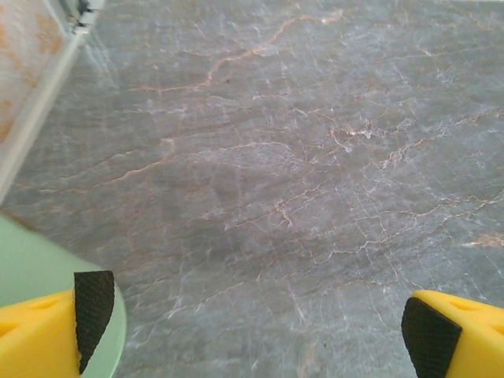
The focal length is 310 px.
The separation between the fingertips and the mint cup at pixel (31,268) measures 9.7 cm.
